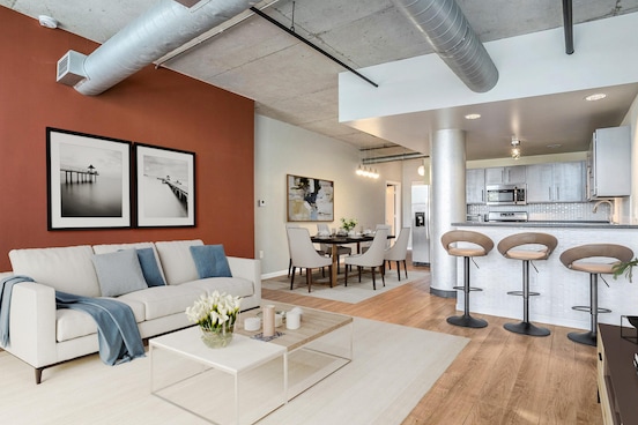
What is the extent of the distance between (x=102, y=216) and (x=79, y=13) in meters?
2.02

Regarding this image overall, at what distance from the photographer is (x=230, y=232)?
5635 millimetres

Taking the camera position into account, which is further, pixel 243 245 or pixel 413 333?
pixel 243 245

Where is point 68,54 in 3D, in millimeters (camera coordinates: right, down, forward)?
(-2390, -1512, 3660)

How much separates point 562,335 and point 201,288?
3623mm

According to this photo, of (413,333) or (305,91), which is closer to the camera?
(413,333)

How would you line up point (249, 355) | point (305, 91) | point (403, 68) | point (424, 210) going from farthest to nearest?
point (424, 210) → point (305, 91) → point (403, 68) → point (249, 355)

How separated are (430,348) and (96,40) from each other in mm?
4682

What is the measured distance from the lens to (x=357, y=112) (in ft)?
16.0

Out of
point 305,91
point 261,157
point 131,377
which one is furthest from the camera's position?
point 261,157

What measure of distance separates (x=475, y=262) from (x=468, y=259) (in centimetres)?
38

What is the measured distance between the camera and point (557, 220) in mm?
7114

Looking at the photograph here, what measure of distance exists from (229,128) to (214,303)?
390cm

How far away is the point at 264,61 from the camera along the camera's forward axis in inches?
180

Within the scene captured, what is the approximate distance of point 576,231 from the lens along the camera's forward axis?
3.90 m

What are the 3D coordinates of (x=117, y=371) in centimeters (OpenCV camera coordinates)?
(-152, 120, 289)

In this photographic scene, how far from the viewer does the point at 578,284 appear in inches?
152

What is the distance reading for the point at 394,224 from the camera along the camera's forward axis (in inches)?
468

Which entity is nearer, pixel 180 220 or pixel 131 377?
pixel 131 377

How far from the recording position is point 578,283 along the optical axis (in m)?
3.85

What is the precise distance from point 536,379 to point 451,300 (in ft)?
7.98

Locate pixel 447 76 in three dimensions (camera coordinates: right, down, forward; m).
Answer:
(1.48, -1.56, 4.22)

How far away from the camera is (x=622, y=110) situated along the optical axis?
13.8 feet
